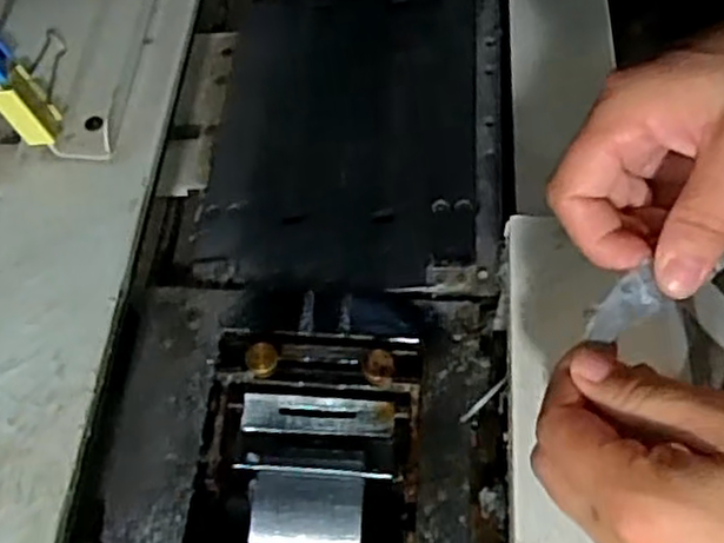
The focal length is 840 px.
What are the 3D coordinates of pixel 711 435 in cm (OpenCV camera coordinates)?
(10.5, 4.9, 25.0)

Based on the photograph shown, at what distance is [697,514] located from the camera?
23.8cm

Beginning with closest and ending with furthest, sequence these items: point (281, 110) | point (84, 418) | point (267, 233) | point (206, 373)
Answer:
point (84, 418) → point (206, 373) → point (267, 233) → point (281, 110)

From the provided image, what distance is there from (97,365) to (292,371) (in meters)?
0.14

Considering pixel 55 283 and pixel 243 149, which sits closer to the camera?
pixel 55 283

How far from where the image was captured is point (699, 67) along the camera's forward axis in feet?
0.94

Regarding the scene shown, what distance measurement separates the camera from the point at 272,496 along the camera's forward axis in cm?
45.9

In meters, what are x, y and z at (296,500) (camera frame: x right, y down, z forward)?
(-0.036, 0.125, 0.459)

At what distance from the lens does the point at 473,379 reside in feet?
1.63

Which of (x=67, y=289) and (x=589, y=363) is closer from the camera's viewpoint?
(x=589, y=363)

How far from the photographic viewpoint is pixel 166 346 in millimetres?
514

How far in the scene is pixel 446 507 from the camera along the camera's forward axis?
1.500 feet

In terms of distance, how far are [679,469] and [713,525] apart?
18 millimetres

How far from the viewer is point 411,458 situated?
47.8 cm

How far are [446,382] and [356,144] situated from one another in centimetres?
20.1

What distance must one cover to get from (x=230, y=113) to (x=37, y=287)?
25.8 centimetres

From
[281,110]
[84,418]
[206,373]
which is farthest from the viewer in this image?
[281,110]

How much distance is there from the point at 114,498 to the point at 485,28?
43.0 centimetres

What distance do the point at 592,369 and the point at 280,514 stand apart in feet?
0.76

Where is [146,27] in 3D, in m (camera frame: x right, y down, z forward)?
(-0.132, -0.149, 0.515)

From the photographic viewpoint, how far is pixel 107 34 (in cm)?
49.4

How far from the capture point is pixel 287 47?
67.0 cm

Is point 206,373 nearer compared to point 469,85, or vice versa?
point 206,373
